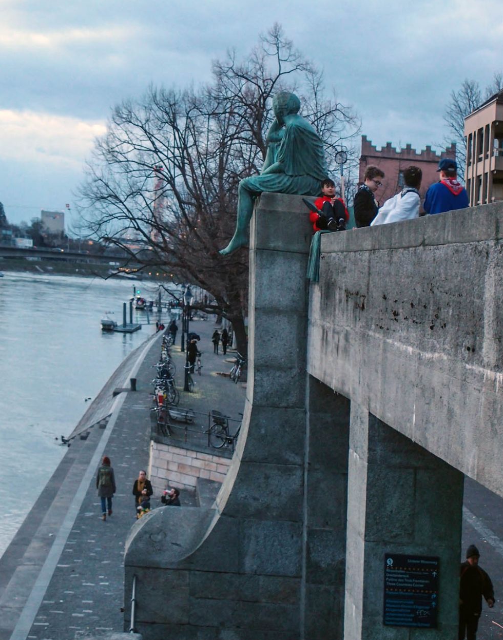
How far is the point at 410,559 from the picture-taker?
5482 millimetres

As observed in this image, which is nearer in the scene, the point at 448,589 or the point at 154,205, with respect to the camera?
the point at 448,589

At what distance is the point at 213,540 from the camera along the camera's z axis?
26.8 ft

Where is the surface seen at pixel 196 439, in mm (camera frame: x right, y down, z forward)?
(-1313, 2833, 18626)

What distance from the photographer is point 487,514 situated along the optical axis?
1578 cm

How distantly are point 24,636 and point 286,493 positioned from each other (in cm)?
463

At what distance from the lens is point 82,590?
1198 cm

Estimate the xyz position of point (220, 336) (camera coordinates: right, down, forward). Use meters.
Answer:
(-1.83, 0.98, 46.78)

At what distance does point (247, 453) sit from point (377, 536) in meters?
2.79

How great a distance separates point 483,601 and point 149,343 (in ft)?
144

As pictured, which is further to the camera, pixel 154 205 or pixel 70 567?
pixel 154 205

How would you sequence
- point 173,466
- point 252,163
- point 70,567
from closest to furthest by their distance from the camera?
point 70,567
point 173,466
point 252,163

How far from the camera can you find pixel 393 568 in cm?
549

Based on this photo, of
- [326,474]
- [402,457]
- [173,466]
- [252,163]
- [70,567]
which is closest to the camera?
[402,457]

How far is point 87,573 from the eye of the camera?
12.8m

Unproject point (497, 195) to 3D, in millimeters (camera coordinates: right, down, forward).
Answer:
(6985, -3533, 22278)

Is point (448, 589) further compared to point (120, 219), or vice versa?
point (120, 219)

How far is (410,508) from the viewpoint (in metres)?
5.48

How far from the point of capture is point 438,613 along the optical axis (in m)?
5.63

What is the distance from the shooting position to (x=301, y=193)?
8.16m

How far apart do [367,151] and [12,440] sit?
16.3m

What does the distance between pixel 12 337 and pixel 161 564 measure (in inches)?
1984

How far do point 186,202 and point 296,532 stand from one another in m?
20.4
